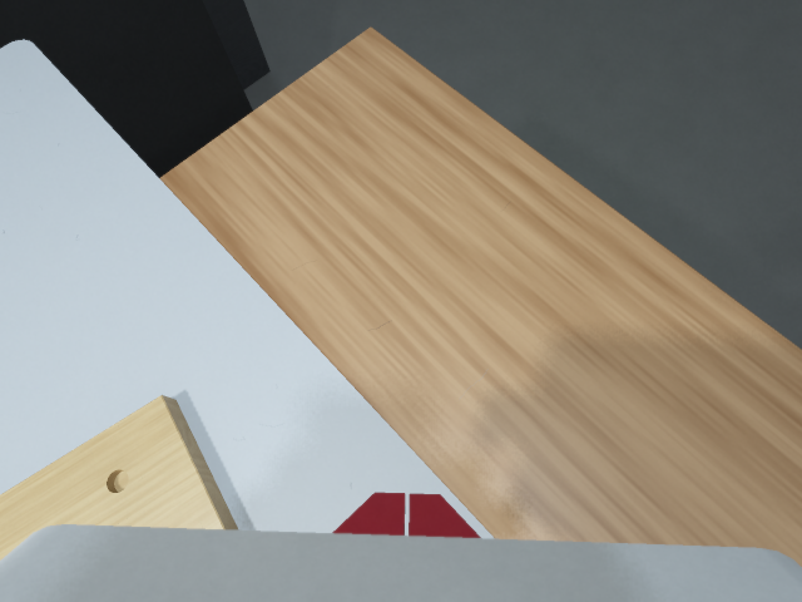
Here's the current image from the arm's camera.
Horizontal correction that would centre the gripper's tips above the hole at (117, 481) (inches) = 5.0
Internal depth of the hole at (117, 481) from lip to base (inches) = 0.2
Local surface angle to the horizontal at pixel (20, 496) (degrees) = 0
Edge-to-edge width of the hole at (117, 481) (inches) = 0.4
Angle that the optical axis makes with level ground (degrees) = 69
